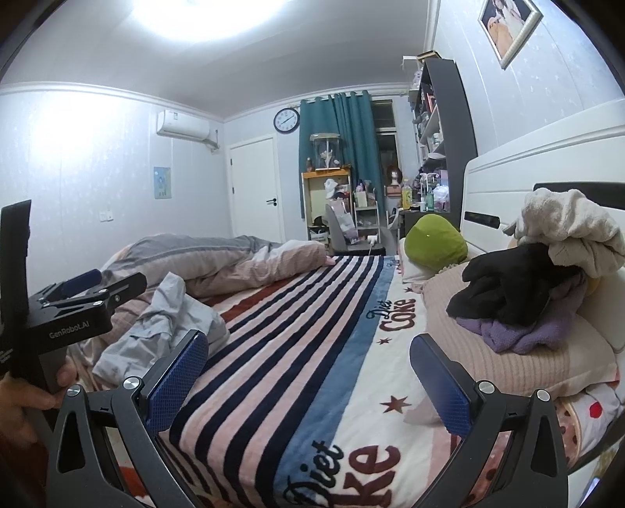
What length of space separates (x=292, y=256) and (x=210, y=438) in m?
0.997

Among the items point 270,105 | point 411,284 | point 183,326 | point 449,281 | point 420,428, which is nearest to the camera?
point 420,428

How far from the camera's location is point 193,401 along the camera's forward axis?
1.242 ft

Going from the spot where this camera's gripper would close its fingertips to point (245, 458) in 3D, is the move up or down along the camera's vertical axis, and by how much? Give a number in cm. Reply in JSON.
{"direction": "down", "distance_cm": 26.2}

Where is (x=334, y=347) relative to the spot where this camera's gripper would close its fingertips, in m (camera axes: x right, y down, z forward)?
(0.068, 0.175, 0.453)

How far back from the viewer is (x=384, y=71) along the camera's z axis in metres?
2.192

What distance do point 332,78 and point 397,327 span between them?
125.15 inches

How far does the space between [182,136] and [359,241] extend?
2.750 m

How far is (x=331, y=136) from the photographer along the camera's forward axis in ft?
9.134

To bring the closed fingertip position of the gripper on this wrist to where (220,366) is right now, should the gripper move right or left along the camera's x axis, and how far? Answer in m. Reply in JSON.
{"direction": "left", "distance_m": 0.208}

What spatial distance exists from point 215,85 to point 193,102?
0.519 meters

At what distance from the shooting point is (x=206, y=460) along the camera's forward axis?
263 mm

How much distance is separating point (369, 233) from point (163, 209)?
8.696ft

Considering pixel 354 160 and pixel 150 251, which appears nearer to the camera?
pixel 150 251

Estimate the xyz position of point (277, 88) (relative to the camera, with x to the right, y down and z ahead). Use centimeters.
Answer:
(-41.3, -241.8, 265.3)

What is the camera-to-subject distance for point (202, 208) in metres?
3.239

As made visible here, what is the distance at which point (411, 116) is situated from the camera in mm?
2578

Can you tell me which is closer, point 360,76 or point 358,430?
point 358,430

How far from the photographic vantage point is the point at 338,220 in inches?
84.80

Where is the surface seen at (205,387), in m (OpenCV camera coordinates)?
(-0.217, 0.260, 0.430)

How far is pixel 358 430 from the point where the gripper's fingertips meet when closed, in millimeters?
303

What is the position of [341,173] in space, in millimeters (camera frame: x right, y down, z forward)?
(426, -1147, 2884)

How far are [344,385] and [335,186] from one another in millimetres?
2769

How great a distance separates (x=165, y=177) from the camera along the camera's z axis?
8.388 feet

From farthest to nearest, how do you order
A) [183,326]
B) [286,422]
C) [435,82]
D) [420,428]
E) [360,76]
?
[360,76]
[435,82]
[183,326]
[286,422]
[420,428]

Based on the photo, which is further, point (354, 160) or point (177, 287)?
point (354, 160)

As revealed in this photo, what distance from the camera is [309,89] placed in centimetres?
277.2
